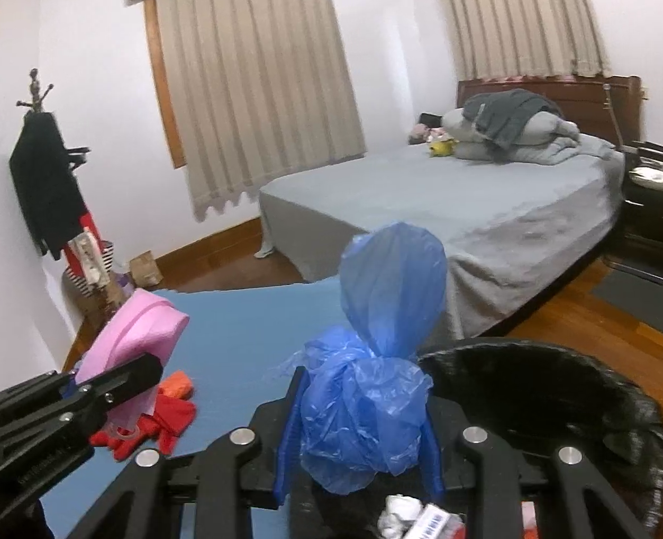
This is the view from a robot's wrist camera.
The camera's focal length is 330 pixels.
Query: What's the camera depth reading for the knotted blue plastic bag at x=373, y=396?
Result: 0.09 metres
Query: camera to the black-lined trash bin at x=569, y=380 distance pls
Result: 0.27 metres
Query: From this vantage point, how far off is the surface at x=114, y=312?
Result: 1.74 metres
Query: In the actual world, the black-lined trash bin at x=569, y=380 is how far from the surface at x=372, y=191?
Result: 1.17 metres
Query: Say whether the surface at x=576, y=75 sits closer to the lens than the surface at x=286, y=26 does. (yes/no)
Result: yes
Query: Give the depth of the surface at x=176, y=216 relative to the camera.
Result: 2.44 metres
